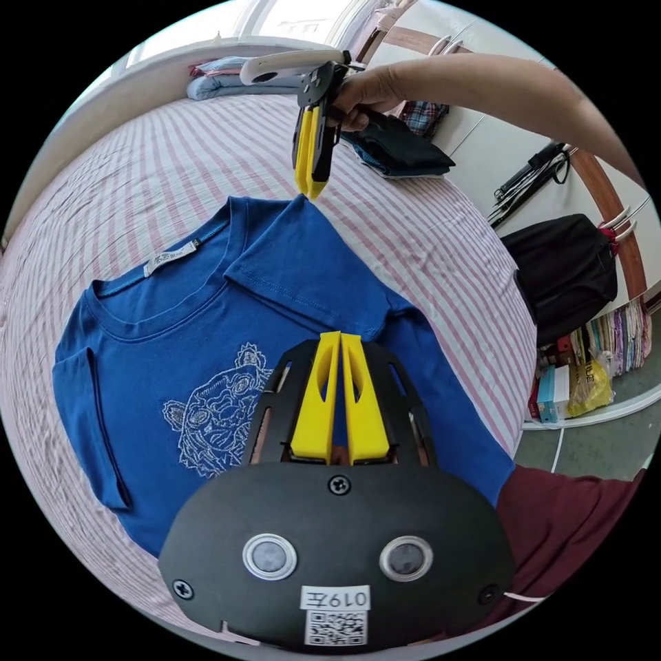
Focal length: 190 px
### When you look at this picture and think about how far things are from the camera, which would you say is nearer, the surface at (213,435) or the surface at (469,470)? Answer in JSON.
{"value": "surface at (213,435)"}

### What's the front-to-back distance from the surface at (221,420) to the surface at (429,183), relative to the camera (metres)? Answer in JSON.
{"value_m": 0.557}

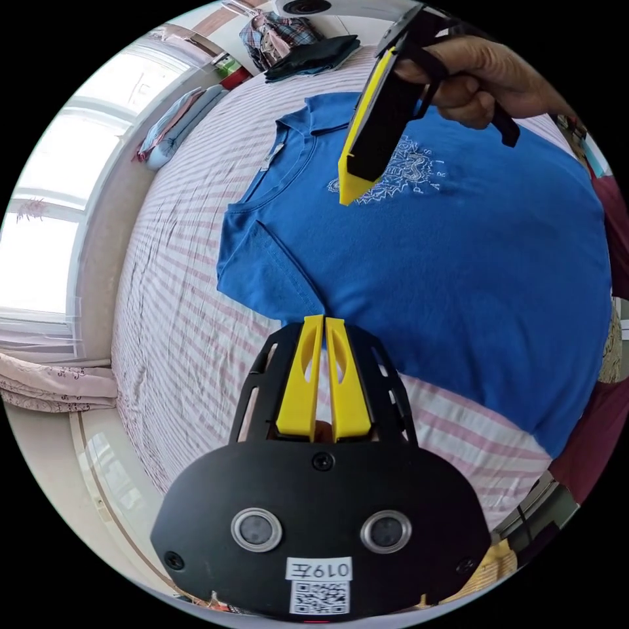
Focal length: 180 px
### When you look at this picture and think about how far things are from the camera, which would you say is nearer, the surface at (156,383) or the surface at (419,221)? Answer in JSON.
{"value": "surface at (419,221)"}

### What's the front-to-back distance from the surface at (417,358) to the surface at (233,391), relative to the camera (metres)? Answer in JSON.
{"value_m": 0.233}

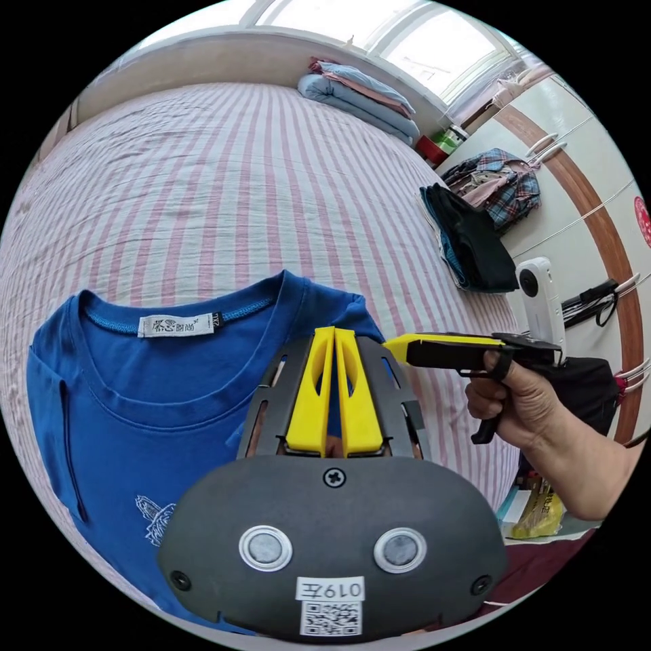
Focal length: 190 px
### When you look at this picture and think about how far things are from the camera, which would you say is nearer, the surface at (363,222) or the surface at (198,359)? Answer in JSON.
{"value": "surface at (198,359)"}

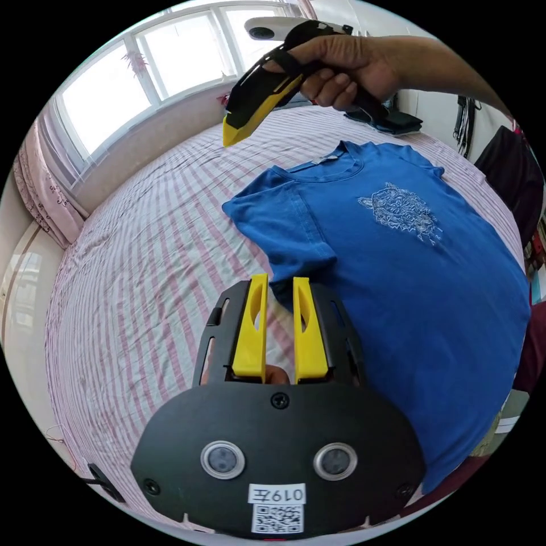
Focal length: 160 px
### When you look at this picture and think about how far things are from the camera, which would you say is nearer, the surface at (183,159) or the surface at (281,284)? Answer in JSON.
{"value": "surface at (281,284)"}

